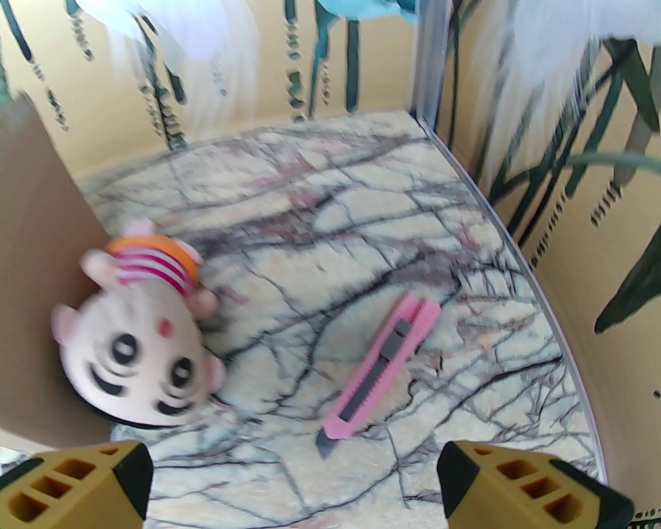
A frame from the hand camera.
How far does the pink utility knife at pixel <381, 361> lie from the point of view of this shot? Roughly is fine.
263mm.
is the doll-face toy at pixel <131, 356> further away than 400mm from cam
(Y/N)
N.
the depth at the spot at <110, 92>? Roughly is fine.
393mm.
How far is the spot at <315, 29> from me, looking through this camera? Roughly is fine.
392mm.
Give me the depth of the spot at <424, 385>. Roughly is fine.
256mm.
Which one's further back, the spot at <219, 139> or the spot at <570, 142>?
The spot at <219, 139>.
